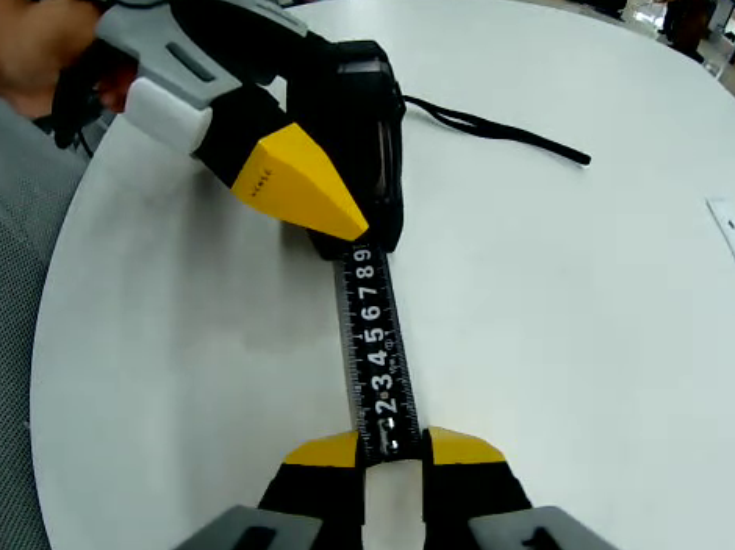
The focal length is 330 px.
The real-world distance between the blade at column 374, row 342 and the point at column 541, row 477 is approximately 9.4 cm.
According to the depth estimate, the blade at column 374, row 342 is 12.7 cm from the camera.
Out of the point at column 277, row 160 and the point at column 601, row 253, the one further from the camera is the point at column 601, row 253.
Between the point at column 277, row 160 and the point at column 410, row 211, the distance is 9.1 cm.
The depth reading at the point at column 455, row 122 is 19.5 cm.
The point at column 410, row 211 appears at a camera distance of 17.0 cm.
